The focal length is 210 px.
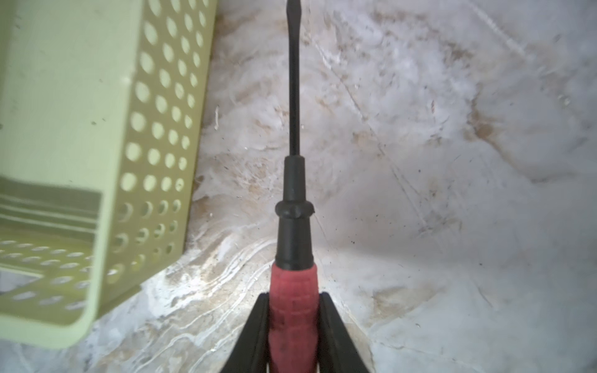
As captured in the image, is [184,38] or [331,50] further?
[331,50]

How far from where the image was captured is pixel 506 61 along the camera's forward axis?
164mm

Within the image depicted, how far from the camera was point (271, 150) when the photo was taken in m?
0.17

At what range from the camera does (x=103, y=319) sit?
0.18m

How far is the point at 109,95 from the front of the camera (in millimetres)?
183

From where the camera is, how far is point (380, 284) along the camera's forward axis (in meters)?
0.16

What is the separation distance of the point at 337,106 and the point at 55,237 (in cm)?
26.3

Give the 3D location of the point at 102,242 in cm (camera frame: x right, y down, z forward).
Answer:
(-8.7, 2.5, 9.5)

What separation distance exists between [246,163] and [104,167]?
12.5cm

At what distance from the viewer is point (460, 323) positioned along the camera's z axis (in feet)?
0.52

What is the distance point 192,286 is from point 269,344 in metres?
0.12

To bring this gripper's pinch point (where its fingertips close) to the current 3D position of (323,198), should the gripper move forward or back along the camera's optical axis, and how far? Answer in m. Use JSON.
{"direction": "forward", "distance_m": 0.076}

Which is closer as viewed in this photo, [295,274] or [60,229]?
[295,274]

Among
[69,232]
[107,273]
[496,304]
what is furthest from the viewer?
[69,232]

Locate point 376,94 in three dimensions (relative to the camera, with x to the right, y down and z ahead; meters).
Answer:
(0.066, -0.068, 0.170)

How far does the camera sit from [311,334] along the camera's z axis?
0.256 feet

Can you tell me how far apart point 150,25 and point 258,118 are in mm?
85

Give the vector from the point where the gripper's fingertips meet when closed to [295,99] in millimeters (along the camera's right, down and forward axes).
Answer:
(2, -87, 2)

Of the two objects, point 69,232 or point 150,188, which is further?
point 69,232

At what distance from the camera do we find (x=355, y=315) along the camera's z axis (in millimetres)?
165

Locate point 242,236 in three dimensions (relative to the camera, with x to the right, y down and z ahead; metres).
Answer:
(-0.043, 0.040, 0.173)

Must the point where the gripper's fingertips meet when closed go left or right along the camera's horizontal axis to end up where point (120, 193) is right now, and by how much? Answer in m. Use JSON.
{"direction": "left", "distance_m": 0.083}

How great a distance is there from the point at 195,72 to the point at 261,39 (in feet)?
0.21

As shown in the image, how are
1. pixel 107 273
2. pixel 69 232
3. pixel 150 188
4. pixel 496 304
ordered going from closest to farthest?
1. pixel 107 273
2. pixel 150 188
3. pixel 496 304
4. pixel 69 232

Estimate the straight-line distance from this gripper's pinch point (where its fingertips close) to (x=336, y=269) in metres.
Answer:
0.08

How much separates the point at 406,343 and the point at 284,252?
14.9cm

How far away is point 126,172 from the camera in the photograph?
104 millimetres
